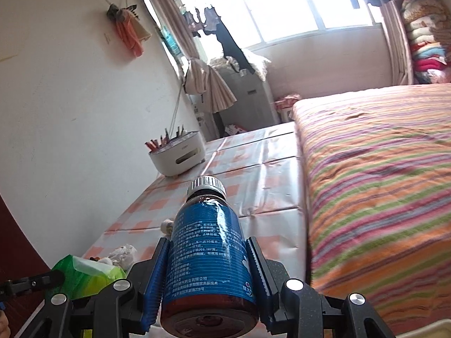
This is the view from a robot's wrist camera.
With +z pointing forward from the camera, does the white cap at (204, 182) have the greater z coordinate compared with the blue label at (208, 262)? Yes
Sharing only one half of the picture, right or left, which half would mostly leave out the striped cover at (363, 181)? Left
If the two were slid sideways, each keeping its distance from the camera, until they overlapped in the picture, which of the blue label at (208, 262) or the white cap at (204, 182) would be on top? The blue label
If you spun the picture half a turn, which of the blue label at (208, 262) or the white cap at (204, 182) would sit higher in the frame? The blue label
